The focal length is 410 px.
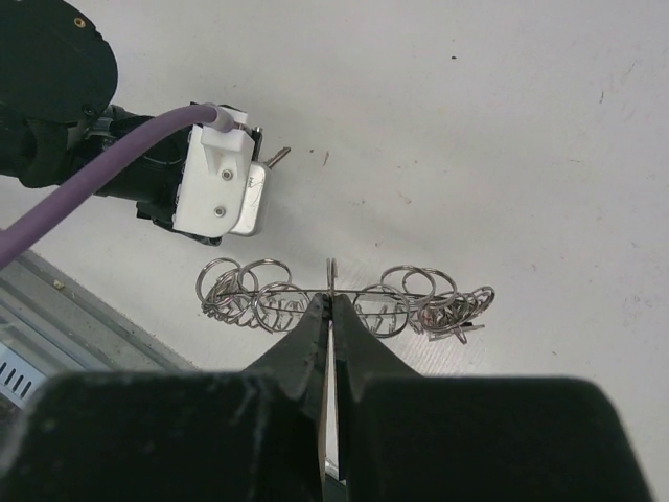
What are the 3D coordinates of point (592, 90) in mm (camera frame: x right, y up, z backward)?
(241, 153, -378)

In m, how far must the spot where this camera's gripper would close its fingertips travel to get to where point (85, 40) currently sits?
0.16

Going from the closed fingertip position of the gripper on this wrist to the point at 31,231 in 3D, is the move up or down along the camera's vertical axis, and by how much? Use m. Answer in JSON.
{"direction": "up", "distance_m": 0.024}

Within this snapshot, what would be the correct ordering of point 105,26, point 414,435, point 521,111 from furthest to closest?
point 105,26, point 521,111, point 414,435

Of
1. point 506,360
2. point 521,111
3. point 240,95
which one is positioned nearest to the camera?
point 506,360

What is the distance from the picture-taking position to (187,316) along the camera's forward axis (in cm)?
38.5

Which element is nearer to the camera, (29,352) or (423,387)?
(423,387)

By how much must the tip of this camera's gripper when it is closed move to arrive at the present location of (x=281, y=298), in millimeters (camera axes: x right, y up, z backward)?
(-49, -24, -227)

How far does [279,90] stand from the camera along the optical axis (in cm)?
41.2

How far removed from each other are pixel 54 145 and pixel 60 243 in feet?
0.86

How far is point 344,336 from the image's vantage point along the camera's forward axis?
10.2cm

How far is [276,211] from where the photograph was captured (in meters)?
0.39

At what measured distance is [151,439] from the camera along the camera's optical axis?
0.102ft

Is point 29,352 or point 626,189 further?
point 29,352

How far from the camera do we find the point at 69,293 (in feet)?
1.33

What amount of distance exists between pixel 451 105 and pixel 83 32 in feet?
1.02

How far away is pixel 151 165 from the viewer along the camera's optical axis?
0.842 ft

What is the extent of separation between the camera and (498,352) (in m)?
0.35

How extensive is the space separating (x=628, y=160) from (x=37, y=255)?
58.2 centimetres

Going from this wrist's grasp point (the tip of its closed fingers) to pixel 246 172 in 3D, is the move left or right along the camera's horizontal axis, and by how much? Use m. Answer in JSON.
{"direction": "left", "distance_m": 0.046}

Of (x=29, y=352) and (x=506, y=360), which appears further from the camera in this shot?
(x=29, y=352)

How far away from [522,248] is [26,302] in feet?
1.60

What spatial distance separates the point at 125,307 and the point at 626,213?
47.3cm

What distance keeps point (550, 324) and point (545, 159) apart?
0.15 metres

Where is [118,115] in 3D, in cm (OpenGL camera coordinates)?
(-13.4, 8.5, -24.8)

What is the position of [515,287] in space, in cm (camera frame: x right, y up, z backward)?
(15.9, -2.9, -35.8)

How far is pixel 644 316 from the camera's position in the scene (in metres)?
0.34
